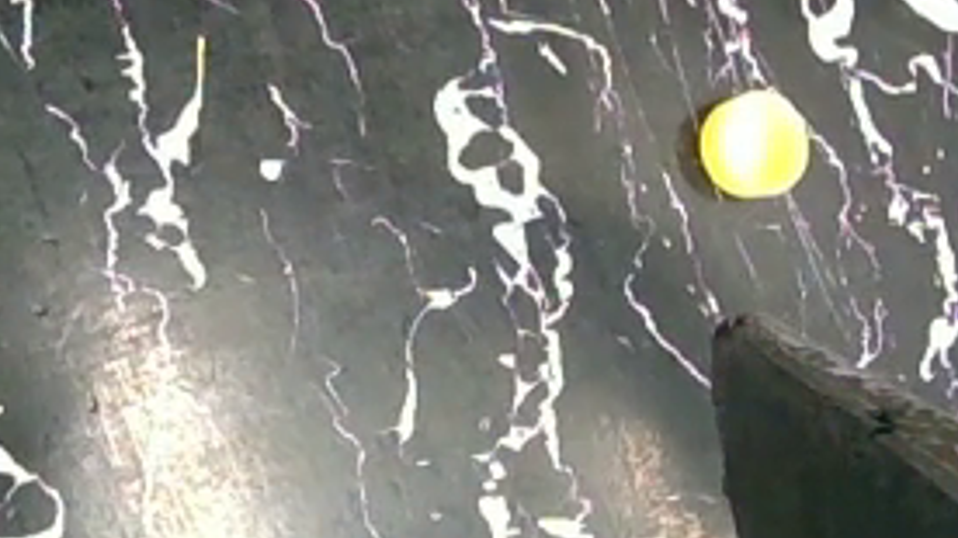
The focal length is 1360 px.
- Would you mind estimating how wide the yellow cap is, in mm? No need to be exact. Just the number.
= 33
